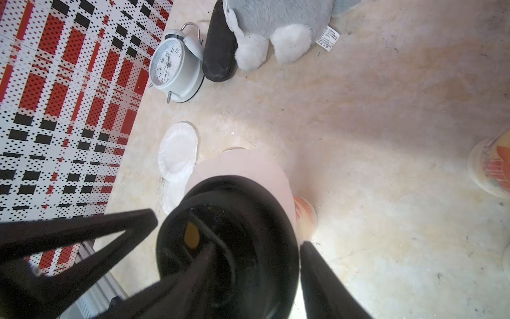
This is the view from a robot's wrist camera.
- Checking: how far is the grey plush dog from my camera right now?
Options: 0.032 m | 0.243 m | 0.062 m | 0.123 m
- 0.243 m
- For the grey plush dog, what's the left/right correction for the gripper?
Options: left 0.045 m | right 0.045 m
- right 0.045 m
